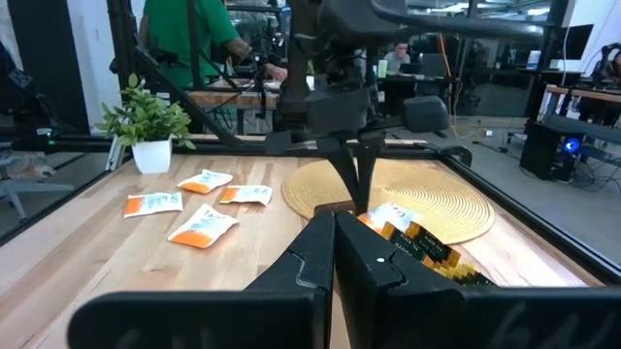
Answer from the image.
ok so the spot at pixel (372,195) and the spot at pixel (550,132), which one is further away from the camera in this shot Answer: the spot at pixel (550,132)
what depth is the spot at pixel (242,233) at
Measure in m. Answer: 0.42m
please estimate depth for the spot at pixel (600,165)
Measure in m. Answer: 3.12m
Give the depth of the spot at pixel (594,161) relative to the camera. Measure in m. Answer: 3.16m
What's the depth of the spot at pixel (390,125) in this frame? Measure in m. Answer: 0.31m
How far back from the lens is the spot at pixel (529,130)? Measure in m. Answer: 3.12m
